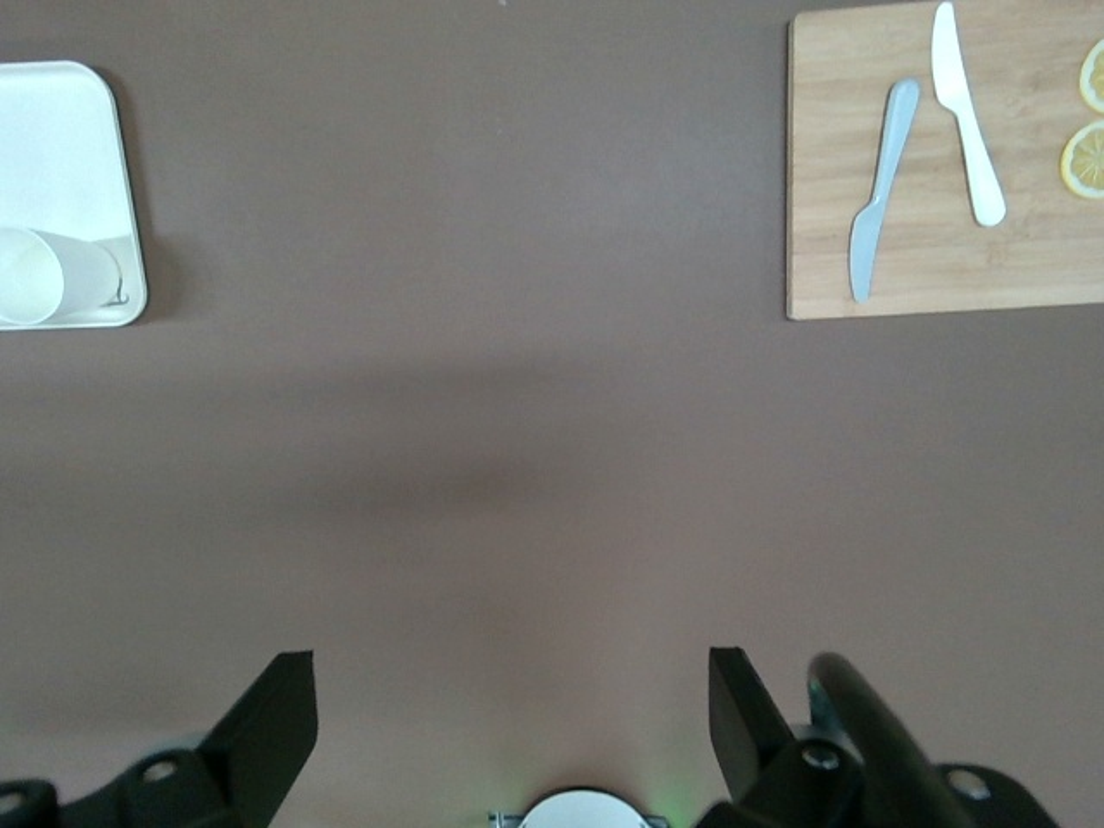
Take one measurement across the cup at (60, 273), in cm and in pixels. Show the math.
Physical size ≈ 6.7 cm
Opposite edges: (60, 235), (60, 316)
Size in the image = 316 - 235 = 81 px
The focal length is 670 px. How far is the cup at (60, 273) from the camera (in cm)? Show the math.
Distance from the camera = focal length × physical size / size in the image = 670 × 6.7 / 81 = 55.4 cm
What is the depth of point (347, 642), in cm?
67.0
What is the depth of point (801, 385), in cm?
59.3
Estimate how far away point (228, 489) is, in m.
0.641
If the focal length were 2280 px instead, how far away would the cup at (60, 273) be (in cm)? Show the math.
Distance from the camera = focal length × physical size / size in the image = 2280 × 6.7 / 81 = 188.6 cm
